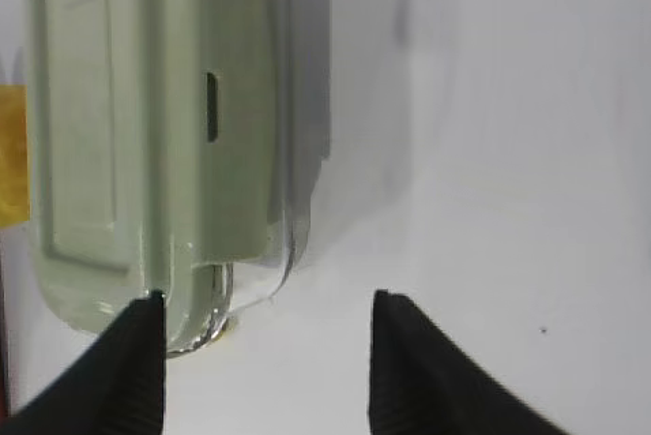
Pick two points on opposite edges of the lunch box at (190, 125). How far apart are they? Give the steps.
Real size ≈ 9.1 cm
Edges: (29, 125), (290, 125)
Size in the image = 290 - 29 = 261 px
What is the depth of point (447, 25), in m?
0.185
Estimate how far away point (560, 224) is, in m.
0.165
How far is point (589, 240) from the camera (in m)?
0.160
